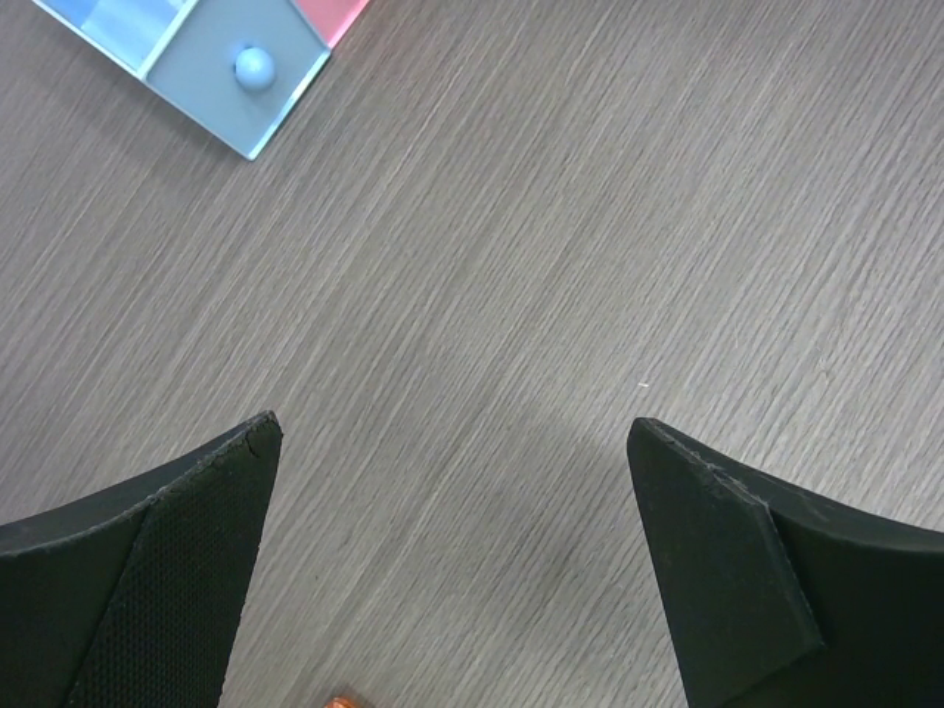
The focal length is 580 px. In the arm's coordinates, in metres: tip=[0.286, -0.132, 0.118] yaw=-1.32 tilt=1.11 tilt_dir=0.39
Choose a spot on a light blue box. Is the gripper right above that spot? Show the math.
Light blue box: pixel (185, 47)
Where the gripper would land: (525, 451)
Error right in the image ≈ -0.131 m
Error up in the image ≈ 0.167 m
Image right, in the arm's axes = (cos(yaw), sin(yaw)) = (cos(-1.32), sin(-1.32)) = (0.248, -0.969)
Image up, in the arm's axes = (-sin(yaw), cos(yaw)) = (0.969, 0.248)
Move = error right * image right + error up * image up = -0.131 * (0.248, -0.969) + 0.167 * (0.969, 0.248) = (0.129, 0.168) m
Goal = tip + move = (0.286, -0.132) + (0.129, 0.168) = (0.415, 0.036) m
Length of the move = sqrt(0.129^2 + 0.168^2) = 0.212 m
Lined up (within 0.02 m)? 0.212 >= 0.02, so no
